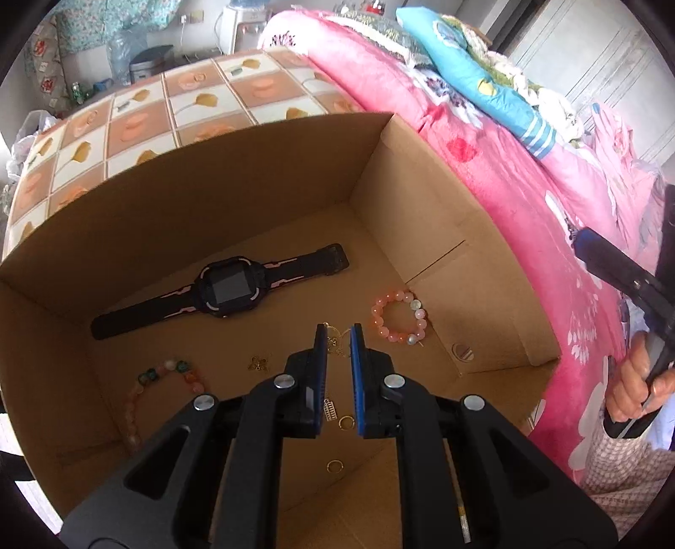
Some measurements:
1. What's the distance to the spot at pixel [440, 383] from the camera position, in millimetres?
Estimated at 212 mm.
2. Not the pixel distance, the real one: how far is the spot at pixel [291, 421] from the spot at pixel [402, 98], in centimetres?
My estimate is 44.8 cm.
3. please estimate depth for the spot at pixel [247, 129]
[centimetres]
Somewhere near 11.7 cm.
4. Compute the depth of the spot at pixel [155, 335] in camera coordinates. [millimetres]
159 mm or so.
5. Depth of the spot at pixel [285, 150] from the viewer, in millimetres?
147 mm from the camera.
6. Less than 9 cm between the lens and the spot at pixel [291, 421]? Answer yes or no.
Yes
